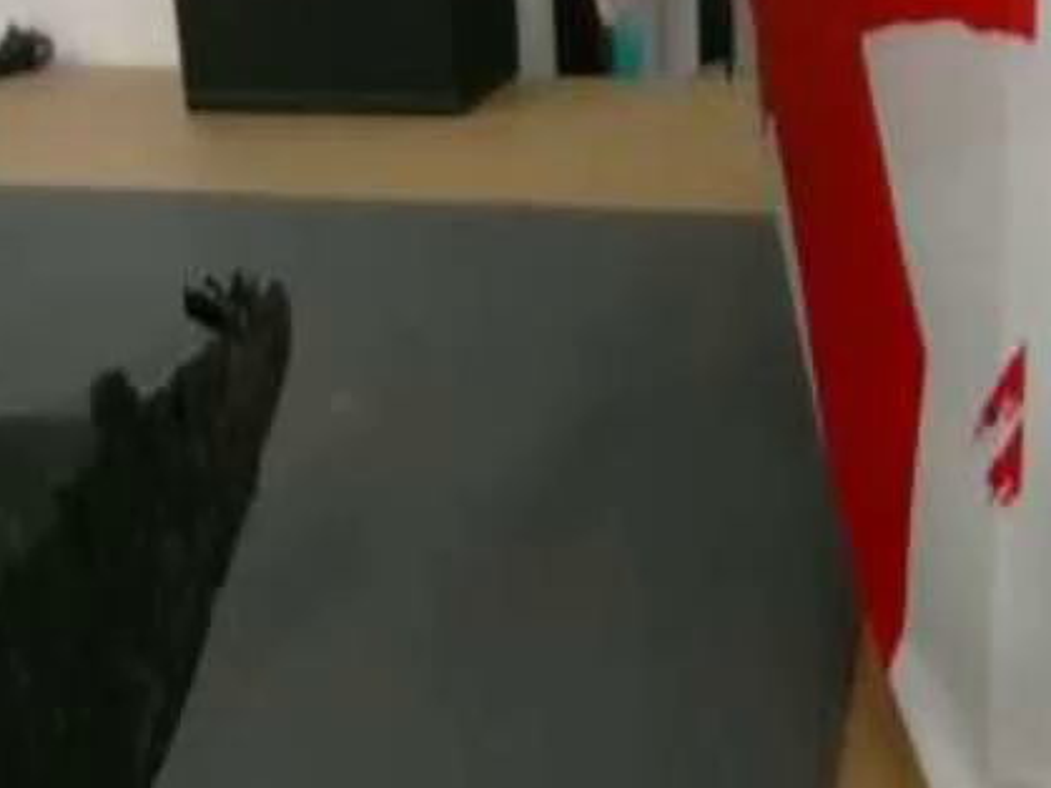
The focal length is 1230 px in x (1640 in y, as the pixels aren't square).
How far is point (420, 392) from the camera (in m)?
0.483
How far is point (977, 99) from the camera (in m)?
0.229
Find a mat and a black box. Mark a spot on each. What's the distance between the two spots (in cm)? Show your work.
Mat: at (442, 550), depth ≈ 39.4 cm
Black box: at (342, 8), depth ≈ 78.9 cm
Offset across the image ≈ 25.6 cm
Depth offset = 78.9 − 39.4 = 39.5 cm
Total distance = √(offset across the image² + depth offset²) = √(25.6² + 39.5²) = 47.1 cm
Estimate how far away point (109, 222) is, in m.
0.660
